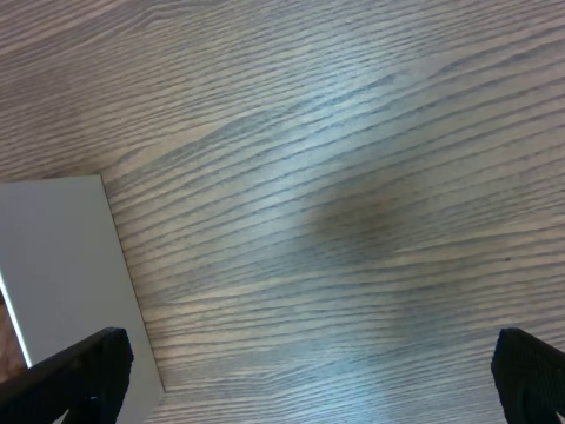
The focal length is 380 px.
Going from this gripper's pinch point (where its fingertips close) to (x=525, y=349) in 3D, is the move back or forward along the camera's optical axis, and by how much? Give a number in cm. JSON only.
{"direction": "back", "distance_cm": 1.7}

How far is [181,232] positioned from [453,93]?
0.217 m

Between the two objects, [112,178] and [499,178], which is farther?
[112,178]

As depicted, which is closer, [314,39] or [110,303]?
[314,39]

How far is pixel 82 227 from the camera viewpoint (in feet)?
0.879

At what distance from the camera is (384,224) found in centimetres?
26.7

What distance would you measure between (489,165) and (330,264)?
129 mm

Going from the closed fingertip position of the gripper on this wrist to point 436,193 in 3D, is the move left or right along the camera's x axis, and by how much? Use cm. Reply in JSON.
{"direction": "right", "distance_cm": 10.1}

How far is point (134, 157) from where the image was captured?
292 mm

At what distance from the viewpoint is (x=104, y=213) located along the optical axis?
0.293 meters

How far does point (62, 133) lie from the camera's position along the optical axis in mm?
299

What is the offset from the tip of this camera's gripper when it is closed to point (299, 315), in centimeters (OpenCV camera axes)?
(0.8, 4.3, 19.4)

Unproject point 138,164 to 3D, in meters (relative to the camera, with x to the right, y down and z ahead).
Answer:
(-0.107, -0.036, 0.292)

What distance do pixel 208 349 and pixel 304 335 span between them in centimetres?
7.8

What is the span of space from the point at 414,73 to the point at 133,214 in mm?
228

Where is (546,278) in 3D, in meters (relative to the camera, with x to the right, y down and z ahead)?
(0.185, 0.047, 0.254)

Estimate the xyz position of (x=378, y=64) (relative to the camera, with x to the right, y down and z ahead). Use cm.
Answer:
(6.5, -9.9, 25.2)

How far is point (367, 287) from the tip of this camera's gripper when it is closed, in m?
0.192

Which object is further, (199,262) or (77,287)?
(199,262)

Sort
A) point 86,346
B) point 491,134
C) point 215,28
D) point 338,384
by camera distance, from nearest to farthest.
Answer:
point 86,346 < point 491,134 < point 215,28 < point 338,384

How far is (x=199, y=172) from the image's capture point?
28.5 centimetres

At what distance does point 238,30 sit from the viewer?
264mm

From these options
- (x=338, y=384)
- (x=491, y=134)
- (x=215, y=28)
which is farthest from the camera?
(x=338, y=384)

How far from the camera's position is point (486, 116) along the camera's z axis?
24.5cm

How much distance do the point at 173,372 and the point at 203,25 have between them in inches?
10.49

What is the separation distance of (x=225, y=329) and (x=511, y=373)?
245 mm

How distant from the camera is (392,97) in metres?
0.253
